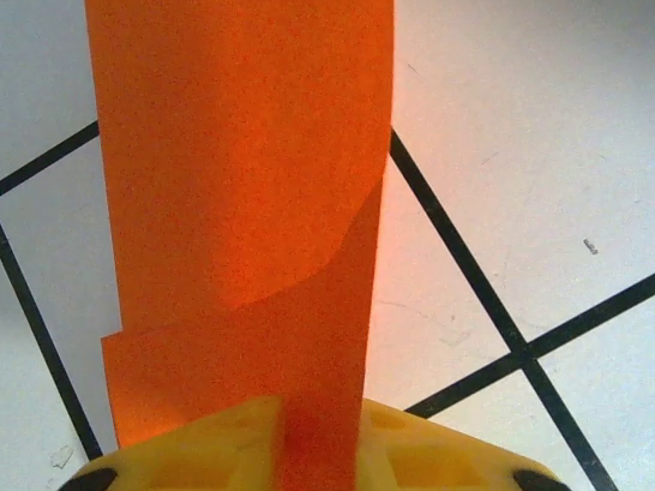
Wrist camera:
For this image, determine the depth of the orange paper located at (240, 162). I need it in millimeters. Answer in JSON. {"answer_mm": 109}
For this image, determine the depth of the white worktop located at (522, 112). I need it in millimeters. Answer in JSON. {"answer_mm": 112}
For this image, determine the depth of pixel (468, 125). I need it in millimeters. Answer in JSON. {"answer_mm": 112}
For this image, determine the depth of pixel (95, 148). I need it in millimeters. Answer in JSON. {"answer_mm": 121}
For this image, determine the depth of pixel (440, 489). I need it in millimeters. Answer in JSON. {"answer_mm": 61}
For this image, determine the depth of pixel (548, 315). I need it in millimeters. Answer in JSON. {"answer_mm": 106}
